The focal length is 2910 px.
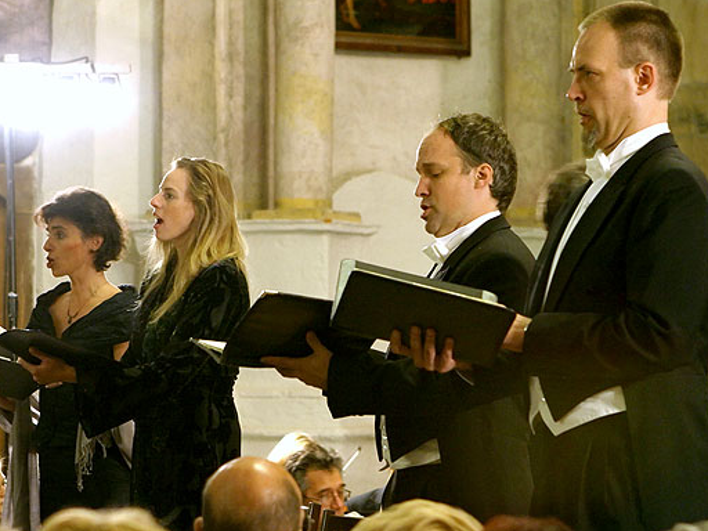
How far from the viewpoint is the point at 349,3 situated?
1681cm

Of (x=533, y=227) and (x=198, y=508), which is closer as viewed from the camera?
(x=198, y=508)

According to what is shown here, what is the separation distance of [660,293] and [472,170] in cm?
154

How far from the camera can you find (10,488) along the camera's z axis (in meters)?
8.61

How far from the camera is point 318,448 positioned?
1064 cm

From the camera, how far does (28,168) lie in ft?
53.7

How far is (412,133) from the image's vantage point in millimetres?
17033

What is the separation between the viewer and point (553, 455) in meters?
5.46

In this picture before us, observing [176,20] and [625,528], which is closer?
[625,528]

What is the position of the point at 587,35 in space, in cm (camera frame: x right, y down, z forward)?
(44, -43, 548)

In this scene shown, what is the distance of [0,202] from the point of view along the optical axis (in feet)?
54.1

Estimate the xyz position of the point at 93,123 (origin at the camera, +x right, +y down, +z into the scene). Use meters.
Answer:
(-1.45, -0.79, 16.11)

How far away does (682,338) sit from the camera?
16.8 feet

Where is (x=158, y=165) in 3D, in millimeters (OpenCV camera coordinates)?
(-1083, -555, 16091)

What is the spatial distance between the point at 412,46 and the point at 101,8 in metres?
1.96

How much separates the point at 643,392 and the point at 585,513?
0.25m

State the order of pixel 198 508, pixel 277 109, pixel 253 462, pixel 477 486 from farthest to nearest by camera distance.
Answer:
pixel 277 109, pixel 198 508, pixel 477 486, pixel 253 462

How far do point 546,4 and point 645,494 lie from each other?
39.6 ft

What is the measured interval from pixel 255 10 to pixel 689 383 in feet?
36.1

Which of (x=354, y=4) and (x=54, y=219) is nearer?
(x=54, y=219)

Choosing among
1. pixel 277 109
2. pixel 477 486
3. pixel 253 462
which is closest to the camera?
pixel 253 462

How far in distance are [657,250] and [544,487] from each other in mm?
598

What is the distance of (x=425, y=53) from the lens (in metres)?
17.1
